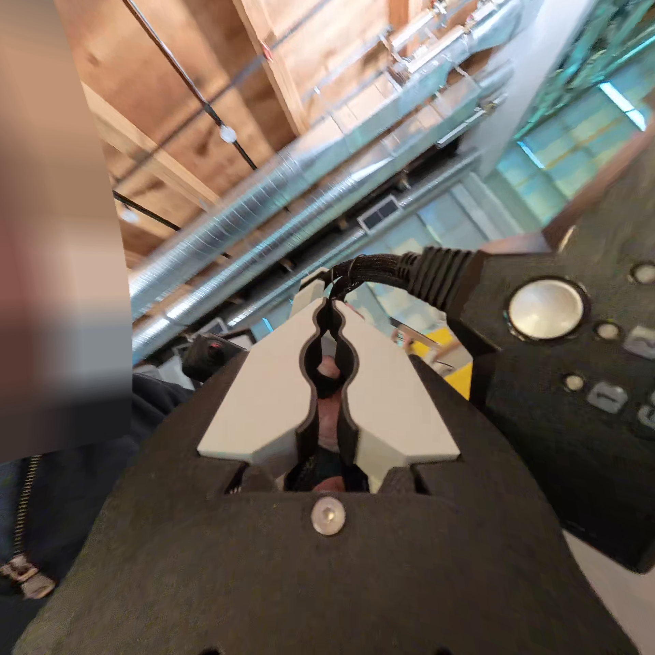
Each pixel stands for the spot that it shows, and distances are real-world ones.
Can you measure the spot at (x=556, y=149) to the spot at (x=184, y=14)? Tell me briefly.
Approximately 5.44 m.
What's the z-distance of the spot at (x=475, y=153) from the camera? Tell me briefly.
Maybe 4.31 m.
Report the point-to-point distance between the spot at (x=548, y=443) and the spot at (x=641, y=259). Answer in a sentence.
That's roughly 0.05 m.
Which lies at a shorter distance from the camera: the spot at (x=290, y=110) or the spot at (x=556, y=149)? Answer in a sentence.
The spot at (x=290, y=110) is closer.
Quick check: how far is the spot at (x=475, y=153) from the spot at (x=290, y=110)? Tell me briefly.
3.31 m or so.
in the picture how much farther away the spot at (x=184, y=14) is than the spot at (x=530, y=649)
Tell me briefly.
Looks like 1.81 m.
